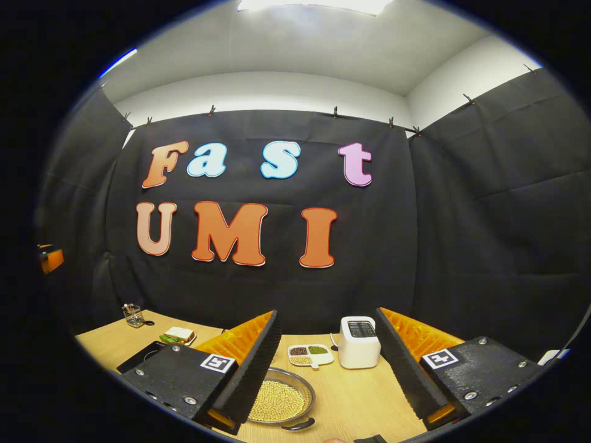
**Question:** Which lies at a shorter distance from the camera: the point at (x=300, y=346) or the point at (x=276, y=200)? Tell me briefly.
**Answer:** The point at (x=300, y=346) is closer to the camera.

**Question:** How far does the point at (x=428, y=170) lie from the point of view of this shot? Tell me briefly.
**Answer:** The depth is 81.0 centimeters.

**Question:** Any idea how far the point at (x=164, y=180) is from the point at (x=279, y=195)? Tell me briefly.
**Answer:** That's roughly 64.9 centimeters.

**Question:** For this image, determine the depth of the point at (x=164, y=180). Tell me briefly.
**Answer:** Around 86.3 centimeters.

**Question:** How far is the point at (x=180, y=256) from where the picture was taken? Tell me briefly.
**Answer:** About 82.2 centimeters.

**Question:** Find the real distance, not the image one, between the point at (x=300, y=346) and the point at (x=276, y=200). Tell me briefly.
**Answer:** Estimated: 70.4 centimeters.

**Question:** The point at (x=244, y=261) and the point at (x=428, y=170): distance? Tell me briefly.
**Answer:** It comes to 104.3 centimeters.

